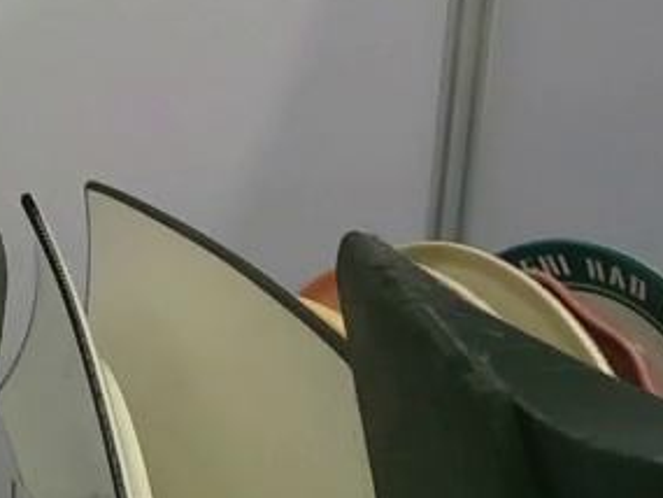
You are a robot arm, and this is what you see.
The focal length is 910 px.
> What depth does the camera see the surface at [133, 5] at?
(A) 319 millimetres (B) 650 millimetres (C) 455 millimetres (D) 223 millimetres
(B) 650 millimetres
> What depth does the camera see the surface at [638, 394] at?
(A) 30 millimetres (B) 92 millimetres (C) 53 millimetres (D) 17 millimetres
(B) 92 millimetres
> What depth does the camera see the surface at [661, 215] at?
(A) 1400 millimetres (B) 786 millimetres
(B) 786 millimetres
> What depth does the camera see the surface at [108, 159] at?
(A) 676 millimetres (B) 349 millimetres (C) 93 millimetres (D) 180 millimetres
(A) 676 millimetres
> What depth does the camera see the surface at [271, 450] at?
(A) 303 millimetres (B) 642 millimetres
(A) 303 millimetres
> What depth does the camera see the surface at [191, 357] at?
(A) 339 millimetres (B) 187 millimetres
(A) 339 millimetres
